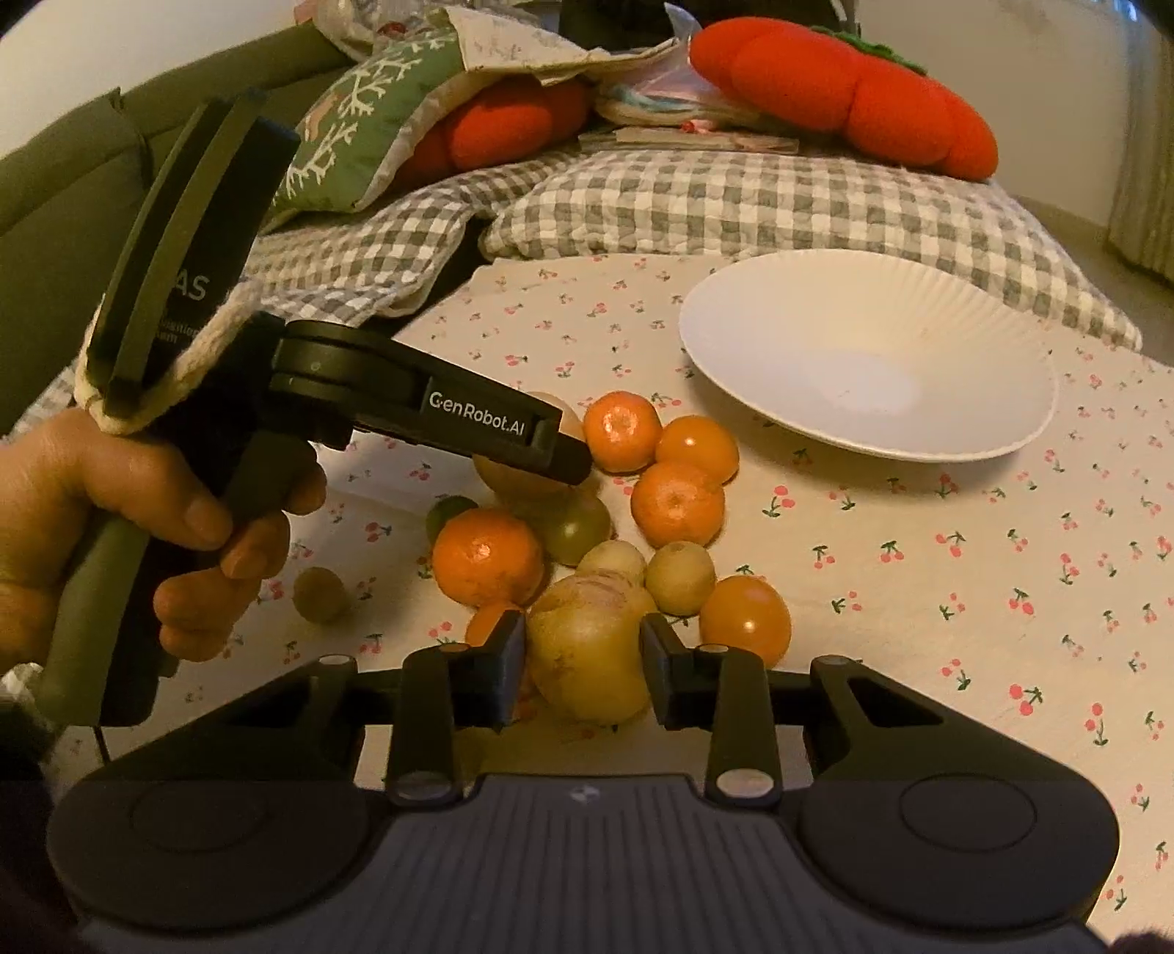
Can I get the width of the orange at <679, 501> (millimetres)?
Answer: Around 38 mm, I'd say.
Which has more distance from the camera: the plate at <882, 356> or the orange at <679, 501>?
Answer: The plate is further.
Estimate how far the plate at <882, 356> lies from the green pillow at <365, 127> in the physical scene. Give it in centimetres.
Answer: Somewhere around 52.9 cm.
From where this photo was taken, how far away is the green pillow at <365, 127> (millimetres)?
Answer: The camera is 438 mm from the green pillow at <365, 127>.
